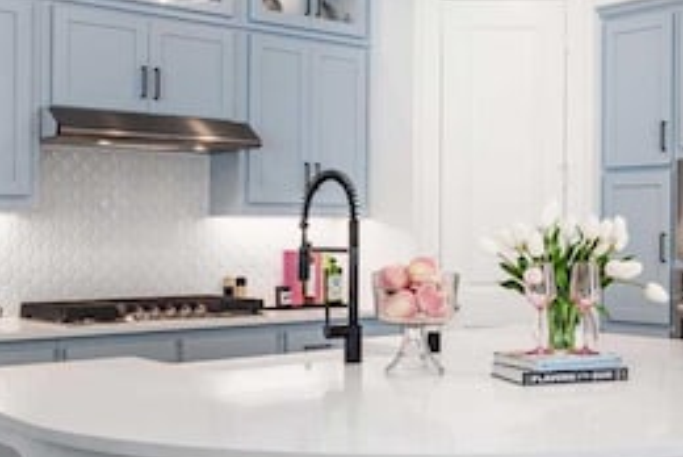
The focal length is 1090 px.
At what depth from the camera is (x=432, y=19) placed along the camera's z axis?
16.7 ft

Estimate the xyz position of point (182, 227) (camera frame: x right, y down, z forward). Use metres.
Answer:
(-0.71, -0.01, 5.12)

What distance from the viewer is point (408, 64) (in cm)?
511

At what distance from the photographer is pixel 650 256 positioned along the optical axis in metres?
4.69

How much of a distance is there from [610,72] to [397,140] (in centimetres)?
105

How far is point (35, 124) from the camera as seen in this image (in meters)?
4.39

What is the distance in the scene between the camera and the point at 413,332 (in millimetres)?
2557

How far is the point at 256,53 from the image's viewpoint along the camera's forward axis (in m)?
4.96

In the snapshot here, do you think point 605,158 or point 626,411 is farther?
point 605,158

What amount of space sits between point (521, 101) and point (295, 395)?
309 cm

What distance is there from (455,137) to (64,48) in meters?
1.73

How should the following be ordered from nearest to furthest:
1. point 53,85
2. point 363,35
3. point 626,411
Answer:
point 626,411 < point 53,85 < point 363,35

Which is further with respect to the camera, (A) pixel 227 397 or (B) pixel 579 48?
(B) pixel 579 48

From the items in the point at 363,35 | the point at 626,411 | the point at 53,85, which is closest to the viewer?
the point at 626,411

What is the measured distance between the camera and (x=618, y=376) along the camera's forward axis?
2.37 meters

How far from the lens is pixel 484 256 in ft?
16.5

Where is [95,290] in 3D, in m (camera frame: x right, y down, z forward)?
(-1.04, 0.26, 4.88)

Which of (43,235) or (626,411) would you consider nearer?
(626,411)

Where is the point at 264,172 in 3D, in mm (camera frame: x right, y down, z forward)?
(-338, -256, 5001)

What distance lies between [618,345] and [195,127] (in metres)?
2.28

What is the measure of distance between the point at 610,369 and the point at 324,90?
306 cm

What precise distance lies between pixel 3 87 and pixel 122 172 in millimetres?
755

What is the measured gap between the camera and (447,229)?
505cm
